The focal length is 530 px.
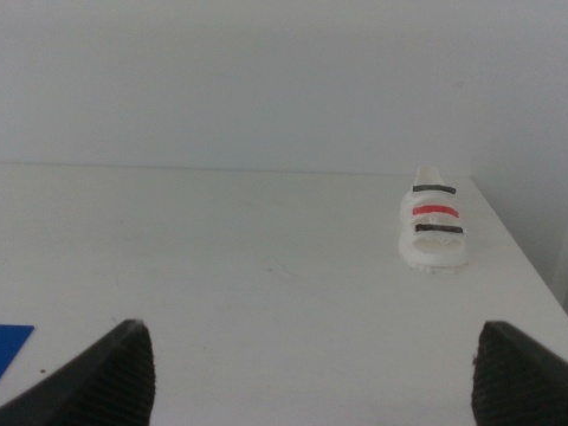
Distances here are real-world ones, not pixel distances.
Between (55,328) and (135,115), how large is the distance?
31.0cm

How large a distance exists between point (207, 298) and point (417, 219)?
193 millimetres

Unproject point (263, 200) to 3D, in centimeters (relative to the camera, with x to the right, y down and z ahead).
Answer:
(-2.3, -1.4, 58.7)

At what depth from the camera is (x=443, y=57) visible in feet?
1.960

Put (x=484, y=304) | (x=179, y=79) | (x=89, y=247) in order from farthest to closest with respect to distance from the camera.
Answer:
(x=179, y=79) → (x=89, y=247) → (x=484, y=304)

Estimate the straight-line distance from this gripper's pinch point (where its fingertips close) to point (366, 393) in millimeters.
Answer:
233

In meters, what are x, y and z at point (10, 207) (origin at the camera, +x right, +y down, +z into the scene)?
(-0.277, -0.005, 0.543)

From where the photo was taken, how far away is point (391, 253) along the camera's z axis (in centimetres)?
48.8

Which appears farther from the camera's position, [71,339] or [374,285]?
[374,285]

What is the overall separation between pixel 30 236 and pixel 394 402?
0.359 m

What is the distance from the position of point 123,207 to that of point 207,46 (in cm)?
19.8

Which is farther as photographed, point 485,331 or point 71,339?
point 71,339

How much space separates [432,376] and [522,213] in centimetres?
40.5

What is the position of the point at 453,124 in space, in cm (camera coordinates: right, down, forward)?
(19.9, -10.3, 63.1)

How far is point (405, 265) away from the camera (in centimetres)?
47.0

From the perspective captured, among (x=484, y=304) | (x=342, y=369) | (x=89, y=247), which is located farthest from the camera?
(x=89, y=247)

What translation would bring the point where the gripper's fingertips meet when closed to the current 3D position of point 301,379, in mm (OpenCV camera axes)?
(4, 74, 223)

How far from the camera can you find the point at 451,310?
1.357ft

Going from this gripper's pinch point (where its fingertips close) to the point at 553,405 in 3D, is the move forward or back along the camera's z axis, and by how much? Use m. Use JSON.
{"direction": "back", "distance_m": 0.030}

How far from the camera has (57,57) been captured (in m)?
0.588

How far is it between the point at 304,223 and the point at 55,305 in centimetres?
24.4

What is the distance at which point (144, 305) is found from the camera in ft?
1.330

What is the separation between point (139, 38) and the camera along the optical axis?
0.582m

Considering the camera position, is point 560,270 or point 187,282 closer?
point 187,282

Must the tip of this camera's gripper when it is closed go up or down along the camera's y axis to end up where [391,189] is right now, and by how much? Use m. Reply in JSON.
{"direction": "up", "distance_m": 0.060}

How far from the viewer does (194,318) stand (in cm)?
39.4

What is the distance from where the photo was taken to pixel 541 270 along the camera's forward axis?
718mm
